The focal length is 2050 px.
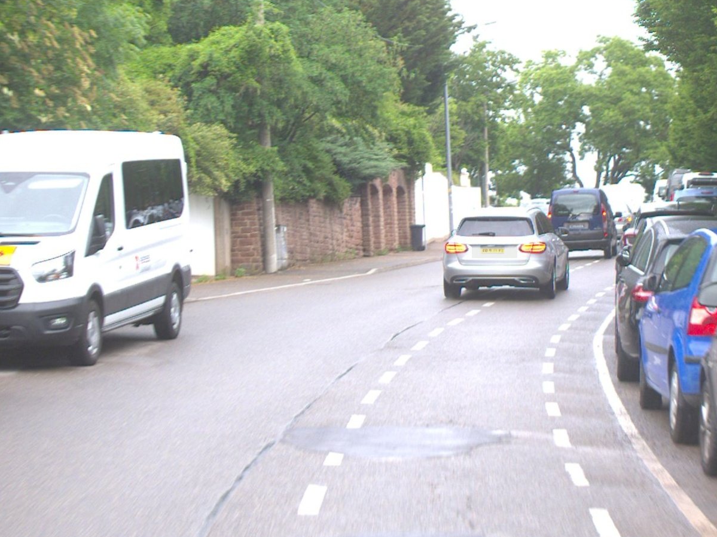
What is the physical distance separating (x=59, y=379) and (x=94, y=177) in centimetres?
286

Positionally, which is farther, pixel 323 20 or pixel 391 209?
pixel 391 209

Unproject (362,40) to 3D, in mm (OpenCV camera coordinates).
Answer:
(88, -5960, 53742)

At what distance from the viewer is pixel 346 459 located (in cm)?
1314

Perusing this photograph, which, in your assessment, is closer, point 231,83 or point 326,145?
point 231,83

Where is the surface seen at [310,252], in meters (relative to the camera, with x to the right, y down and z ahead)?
(-1.25, -0.40, 52.66)

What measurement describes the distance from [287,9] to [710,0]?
24.5 meters

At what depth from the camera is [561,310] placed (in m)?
29.4

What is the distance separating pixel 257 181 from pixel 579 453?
3627 centimetres

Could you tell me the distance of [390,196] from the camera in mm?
66194

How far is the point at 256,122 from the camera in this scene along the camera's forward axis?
49310mm

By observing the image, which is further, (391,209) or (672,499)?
(391,209)

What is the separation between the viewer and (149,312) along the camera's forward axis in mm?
22704

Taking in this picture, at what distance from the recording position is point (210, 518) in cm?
1077

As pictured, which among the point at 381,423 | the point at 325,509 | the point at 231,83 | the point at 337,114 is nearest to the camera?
the point at 325,509

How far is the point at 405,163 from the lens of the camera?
202ft

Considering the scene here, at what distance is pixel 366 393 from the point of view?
17.7 metres

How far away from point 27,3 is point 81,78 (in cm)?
252

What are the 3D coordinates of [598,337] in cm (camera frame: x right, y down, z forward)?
(287, 82, 2467)

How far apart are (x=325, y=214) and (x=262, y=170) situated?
6272 millimetres

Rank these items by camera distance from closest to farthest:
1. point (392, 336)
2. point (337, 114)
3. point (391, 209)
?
point (392, 336), point (337, 114), point (391, 209)

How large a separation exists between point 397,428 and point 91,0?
13.4 meters

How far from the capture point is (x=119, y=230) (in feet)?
69.2
